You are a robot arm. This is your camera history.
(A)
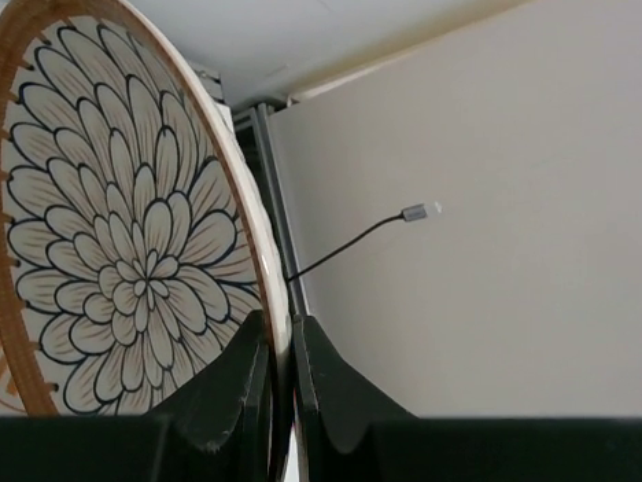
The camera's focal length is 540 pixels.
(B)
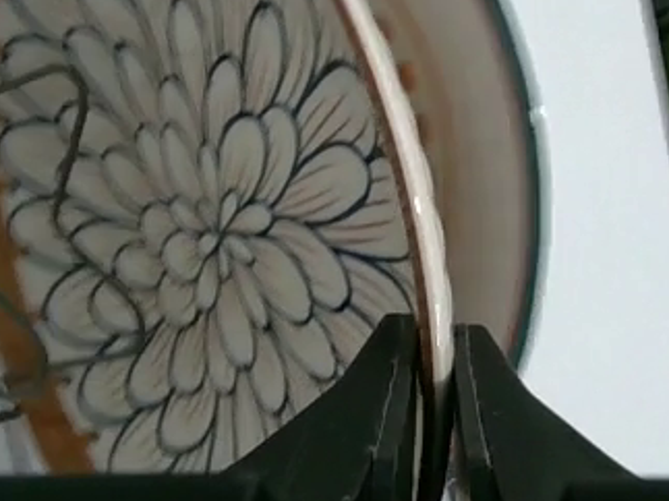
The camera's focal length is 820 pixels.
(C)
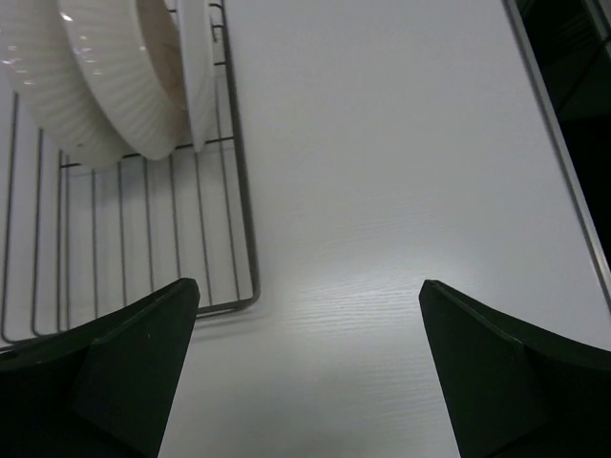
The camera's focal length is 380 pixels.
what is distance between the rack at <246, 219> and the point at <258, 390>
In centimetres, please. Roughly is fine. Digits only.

18

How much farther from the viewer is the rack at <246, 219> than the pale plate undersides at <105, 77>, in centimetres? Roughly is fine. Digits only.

13

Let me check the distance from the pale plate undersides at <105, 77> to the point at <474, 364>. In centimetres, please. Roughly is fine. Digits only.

32

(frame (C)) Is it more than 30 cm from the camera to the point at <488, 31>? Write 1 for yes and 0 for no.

1

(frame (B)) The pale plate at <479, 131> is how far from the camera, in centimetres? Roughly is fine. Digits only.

19

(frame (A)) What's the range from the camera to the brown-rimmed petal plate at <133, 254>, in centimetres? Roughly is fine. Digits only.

20

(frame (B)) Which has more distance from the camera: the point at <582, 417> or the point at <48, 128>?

point at <582, 417>

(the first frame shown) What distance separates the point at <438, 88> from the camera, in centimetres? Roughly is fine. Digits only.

81

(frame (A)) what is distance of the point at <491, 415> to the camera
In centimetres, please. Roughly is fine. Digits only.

78

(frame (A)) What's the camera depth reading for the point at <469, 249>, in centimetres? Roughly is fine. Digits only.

79

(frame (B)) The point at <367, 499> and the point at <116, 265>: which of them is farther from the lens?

point at <116, 265>

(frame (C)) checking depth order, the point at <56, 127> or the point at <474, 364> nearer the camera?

point at <474, 364>

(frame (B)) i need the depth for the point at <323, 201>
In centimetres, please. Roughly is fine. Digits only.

17

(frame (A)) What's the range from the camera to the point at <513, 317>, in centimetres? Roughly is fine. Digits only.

77

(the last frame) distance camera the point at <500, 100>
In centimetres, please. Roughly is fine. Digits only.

46

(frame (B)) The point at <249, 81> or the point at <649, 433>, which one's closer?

point at <249, 81>

